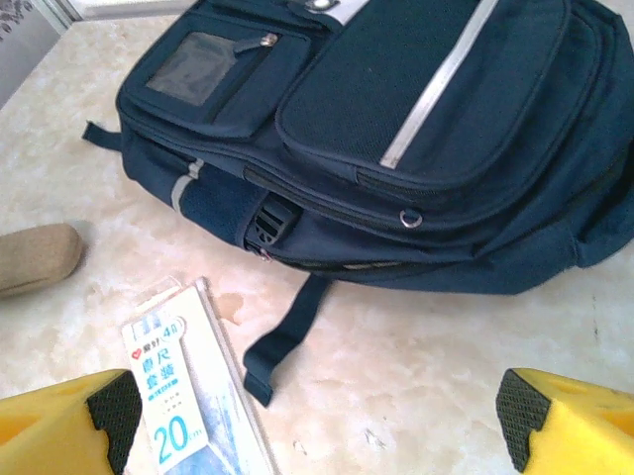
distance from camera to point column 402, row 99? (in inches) 10.4 inches
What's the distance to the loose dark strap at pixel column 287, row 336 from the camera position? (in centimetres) 30.4 centimetres
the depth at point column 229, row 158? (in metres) 0.310 metres
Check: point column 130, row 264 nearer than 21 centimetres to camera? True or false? false
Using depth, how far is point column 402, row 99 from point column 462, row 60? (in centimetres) 4.7 centimetres
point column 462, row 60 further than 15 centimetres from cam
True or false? true
